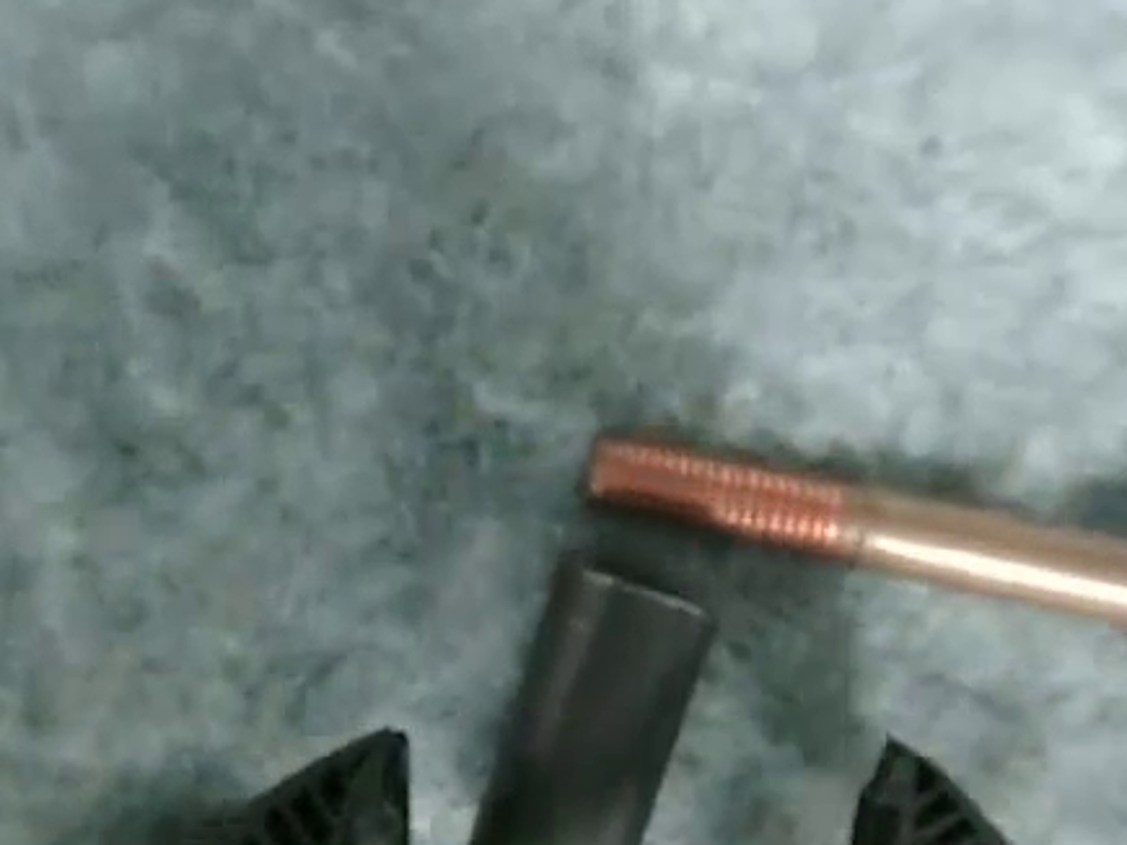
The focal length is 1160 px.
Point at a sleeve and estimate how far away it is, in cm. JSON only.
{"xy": [594, 740], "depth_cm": 12.3}
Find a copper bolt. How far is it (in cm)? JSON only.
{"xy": [939, 553], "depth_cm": 12.4}
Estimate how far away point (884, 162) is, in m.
0.134
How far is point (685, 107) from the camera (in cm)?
13.4
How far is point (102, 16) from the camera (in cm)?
13.5
